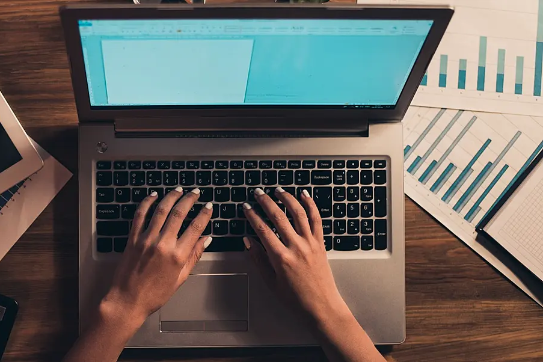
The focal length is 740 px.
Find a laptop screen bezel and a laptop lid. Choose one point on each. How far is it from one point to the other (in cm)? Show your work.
Laptop screen bezel: pixel (248, 12), depth ≈ 69.8 cm
Laptop lid: pixel (249, 60), depth ≈ 76.6 cm
Offset across the image ≈ 3.4 cm
Depth offset = 76.6 − 69.8 = 6.8 cm
Total distance = √(offset across the image² + depth offset²) = √(3.4² + 6.8²) = 7.6 cm
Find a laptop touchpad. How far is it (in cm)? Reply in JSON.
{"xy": [207, 305], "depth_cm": 88.0}
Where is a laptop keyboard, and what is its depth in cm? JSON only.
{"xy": [237, 186], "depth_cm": 87.3}
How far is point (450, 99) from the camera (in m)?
0.934
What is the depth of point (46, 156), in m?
0.903
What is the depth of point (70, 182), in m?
0.904
